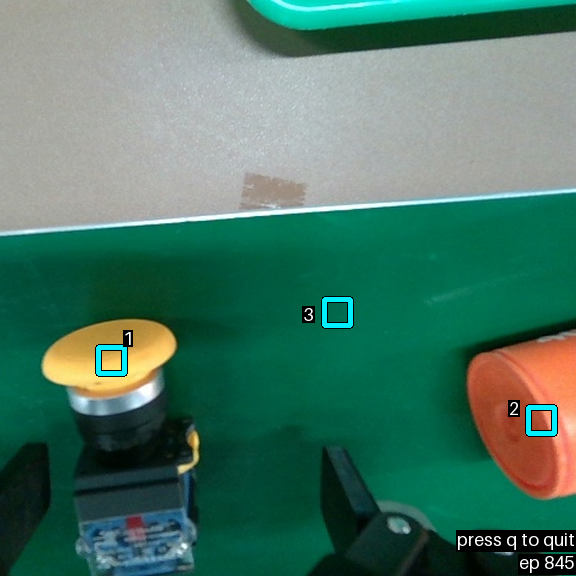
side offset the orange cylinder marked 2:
10.5 centimetres right
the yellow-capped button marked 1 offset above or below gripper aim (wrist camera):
4.1 centimetres up
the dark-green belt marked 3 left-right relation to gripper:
right
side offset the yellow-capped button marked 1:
2.2 centimetres left
